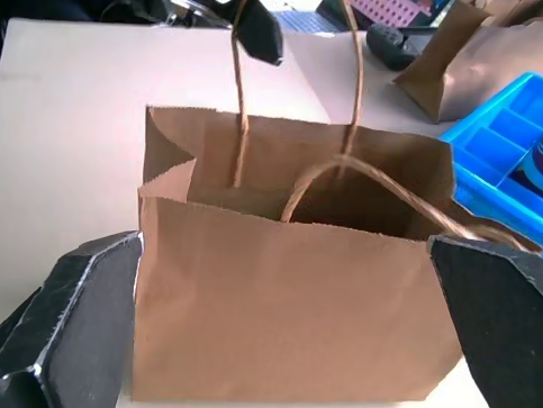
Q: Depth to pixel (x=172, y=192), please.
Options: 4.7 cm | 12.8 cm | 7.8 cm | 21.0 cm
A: 21.0 cm
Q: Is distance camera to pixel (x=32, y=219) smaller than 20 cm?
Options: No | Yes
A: No
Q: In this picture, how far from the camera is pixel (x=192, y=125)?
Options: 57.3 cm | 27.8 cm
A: 27.8 cm
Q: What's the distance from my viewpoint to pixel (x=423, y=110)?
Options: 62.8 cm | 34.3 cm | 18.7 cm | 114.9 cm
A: 62.8 cm
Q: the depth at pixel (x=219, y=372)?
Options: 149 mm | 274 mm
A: 274 mm
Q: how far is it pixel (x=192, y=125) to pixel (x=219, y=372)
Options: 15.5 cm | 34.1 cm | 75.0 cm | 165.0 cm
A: 15.5 cm
